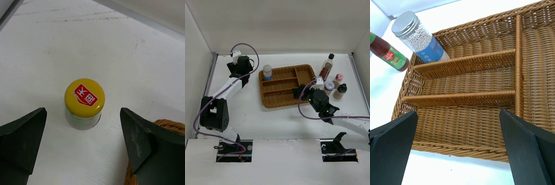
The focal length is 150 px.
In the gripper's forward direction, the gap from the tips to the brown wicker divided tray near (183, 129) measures 0.030 m.
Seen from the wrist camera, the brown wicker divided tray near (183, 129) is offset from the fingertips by 0.165 m right.
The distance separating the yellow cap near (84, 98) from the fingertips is 0.033 m.
